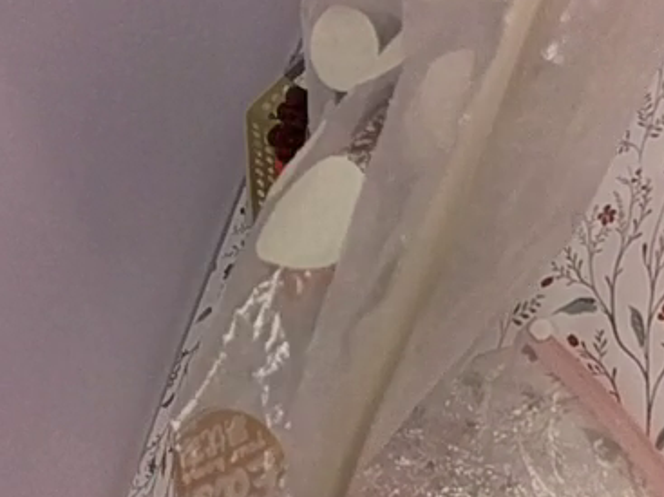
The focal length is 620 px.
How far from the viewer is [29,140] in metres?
0.60

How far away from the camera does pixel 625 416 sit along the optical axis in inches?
12.89

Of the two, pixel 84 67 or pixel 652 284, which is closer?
pixel 652 284

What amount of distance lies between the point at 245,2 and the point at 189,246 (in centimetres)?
34.6

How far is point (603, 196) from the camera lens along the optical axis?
404mm

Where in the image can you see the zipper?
[471, 163]

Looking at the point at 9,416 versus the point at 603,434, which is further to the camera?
the point at 9,416

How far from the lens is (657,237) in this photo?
0.36 meters

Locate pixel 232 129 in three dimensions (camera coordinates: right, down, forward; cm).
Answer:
(-12.9, -15.4, 78.2)

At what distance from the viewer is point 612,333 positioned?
36.1 centimetres

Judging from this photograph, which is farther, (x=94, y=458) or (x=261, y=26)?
(x=261, y=26)

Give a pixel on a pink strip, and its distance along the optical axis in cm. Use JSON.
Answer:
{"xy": [655, 470], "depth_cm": 29.8}

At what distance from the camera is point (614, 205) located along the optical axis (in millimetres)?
395

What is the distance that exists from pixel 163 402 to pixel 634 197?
539mm

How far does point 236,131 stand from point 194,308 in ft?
0.77

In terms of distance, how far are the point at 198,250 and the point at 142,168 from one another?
4.81 inches

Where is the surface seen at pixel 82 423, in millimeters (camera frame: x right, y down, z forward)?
(-278, 200, 637)

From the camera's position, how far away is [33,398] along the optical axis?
0.60 metres

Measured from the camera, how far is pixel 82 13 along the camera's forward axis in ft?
2.10
